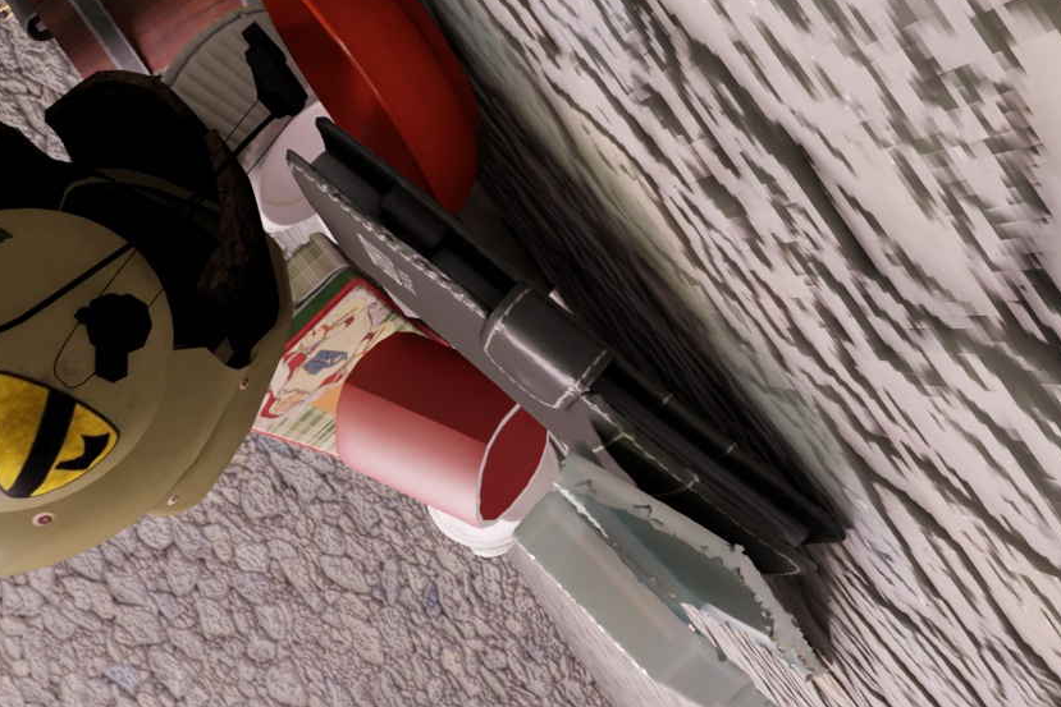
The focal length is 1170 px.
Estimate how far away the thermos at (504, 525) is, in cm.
89.7
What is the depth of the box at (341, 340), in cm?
72.3
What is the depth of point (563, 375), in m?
0.415
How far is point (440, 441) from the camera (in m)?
0.649
